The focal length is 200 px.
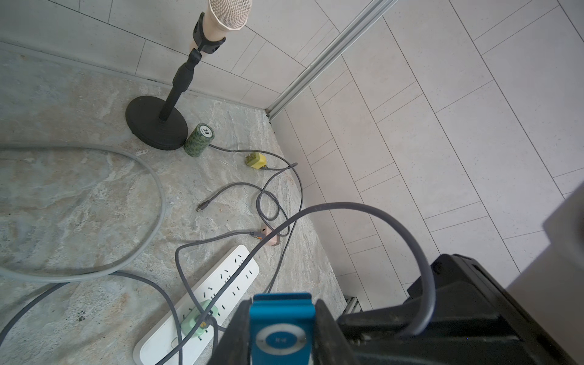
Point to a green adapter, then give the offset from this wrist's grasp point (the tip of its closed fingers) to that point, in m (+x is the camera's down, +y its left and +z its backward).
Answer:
(190, 325), offset (0.133, 0.136, -0.203)

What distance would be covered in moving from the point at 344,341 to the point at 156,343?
0.314 m

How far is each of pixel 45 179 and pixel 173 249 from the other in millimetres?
188

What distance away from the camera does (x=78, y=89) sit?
0.338 meters

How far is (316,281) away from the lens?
59.8 centimetres

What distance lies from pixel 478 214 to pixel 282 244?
50.2cm

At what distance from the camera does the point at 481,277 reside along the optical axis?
0.132 metres

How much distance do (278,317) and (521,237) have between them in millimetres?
685

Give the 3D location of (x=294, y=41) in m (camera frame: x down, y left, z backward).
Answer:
(-0.368, -0.029, -0.532)

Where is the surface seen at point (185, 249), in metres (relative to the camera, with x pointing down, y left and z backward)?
(0.098, 0.178, -0.368)

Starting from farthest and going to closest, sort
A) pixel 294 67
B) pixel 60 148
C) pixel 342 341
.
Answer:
pixel 294 67 > pixel 60 148 > pixel 342 341

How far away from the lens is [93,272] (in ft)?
0.879

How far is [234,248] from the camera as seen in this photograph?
424 mm

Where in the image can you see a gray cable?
(363, 206)

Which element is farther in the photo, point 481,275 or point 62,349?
point 62,349

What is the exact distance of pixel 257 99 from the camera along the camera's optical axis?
67.9cm

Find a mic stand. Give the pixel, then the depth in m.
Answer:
[158, 124], 0.404 m

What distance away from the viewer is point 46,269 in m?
0.243

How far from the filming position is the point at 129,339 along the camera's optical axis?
0.274 meters
